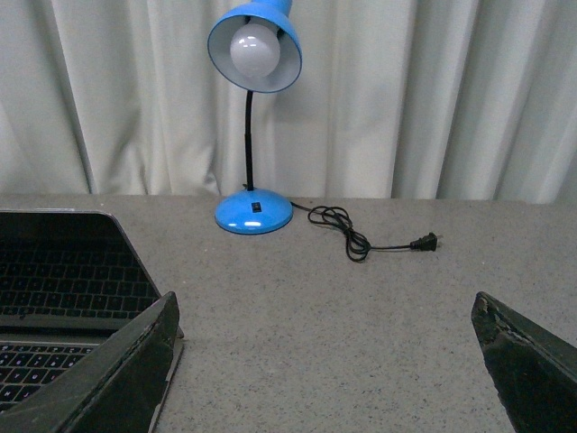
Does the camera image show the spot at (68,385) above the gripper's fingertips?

no

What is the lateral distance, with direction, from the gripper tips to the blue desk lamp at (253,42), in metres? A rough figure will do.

left by 0.05 metres

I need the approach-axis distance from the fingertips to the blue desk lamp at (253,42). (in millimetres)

about 367 millimetres

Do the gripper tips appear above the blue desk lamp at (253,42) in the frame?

no

